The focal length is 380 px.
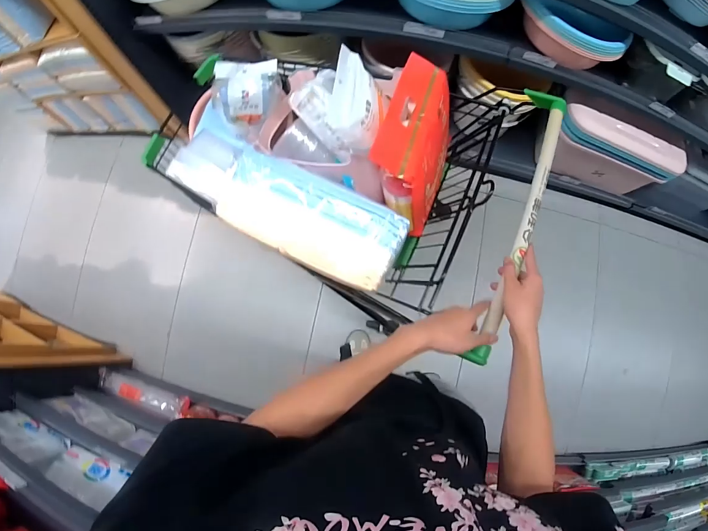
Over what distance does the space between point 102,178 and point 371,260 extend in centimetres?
167.5

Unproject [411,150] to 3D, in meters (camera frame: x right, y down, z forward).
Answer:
(0.095, -0.190, 0.604)

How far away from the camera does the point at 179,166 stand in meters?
0.718

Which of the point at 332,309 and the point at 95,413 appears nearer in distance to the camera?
the point at 95,413

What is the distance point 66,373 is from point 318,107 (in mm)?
1306

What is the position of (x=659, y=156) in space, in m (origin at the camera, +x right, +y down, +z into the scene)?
(1.109, -0.383, 0.998)

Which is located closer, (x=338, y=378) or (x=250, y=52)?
(x=338, y=378)

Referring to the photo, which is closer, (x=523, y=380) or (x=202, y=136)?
(x=523, y=380)

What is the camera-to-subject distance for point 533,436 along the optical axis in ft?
1.365

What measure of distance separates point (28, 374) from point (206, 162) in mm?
1038

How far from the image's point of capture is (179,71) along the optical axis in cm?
122.1

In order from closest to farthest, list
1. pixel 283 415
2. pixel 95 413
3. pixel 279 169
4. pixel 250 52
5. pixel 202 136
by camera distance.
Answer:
1. pixel 283 415
2. pixel 279 169
3. pixel 202 136
4. pixel 95 413
5. pixel 250 52

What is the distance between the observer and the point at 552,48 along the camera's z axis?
80.5cm

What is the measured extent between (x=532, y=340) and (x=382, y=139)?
0.395 m

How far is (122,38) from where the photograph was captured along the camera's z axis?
95.1 centimetres

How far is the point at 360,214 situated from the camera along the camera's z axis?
600mm

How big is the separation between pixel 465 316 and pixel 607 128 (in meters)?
0.980

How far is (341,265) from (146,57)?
3.867ft

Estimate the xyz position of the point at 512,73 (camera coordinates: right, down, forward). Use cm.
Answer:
(51.2, -61.6, 103.1)

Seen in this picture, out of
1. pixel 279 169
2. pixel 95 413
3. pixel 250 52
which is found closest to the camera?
pixel 279 169

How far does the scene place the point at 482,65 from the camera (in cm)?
104.8

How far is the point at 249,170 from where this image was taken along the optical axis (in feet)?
2.092

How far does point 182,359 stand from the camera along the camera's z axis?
1.378 meters
